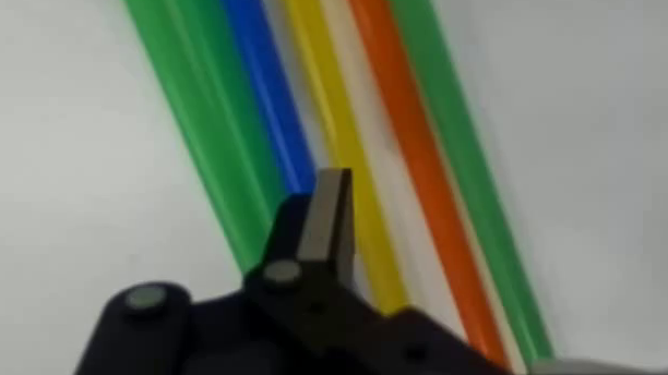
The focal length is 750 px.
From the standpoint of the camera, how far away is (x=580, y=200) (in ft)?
0.565

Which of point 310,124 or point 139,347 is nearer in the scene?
point 139,347

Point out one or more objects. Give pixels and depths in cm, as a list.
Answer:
- single green straw (455, 118): 16.0 cm
- yellow straw (301, 9): 15.0 cm
- orange straw (382, 40): 15.2 cm

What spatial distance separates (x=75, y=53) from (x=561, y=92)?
10.5 centimetres

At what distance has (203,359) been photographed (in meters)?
0.110

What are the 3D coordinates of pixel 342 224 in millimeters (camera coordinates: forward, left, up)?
(135, -2, -6)

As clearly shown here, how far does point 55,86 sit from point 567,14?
0.111 metres

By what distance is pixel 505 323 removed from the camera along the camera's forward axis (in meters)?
0.193

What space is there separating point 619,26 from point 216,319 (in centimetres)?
9.9

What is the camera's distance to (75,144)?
175 millimetres

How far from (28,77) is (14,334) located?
0.074m

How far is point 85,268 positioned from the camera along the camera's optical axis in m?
0.194

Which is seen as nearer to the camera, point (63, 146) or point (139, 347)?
point (139, 347)

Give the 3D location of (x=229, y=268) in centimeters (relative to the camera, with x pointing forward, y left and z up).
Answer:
(19.1, 2.5, -2.0)

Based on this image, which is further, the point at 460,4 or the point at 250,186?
the point at 250,186

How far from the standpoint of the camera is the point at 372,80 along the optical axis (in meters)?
0.160

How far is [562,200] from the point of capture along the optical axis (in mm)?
173

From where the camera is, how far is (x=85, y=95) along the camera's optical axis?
16.9 centimetres
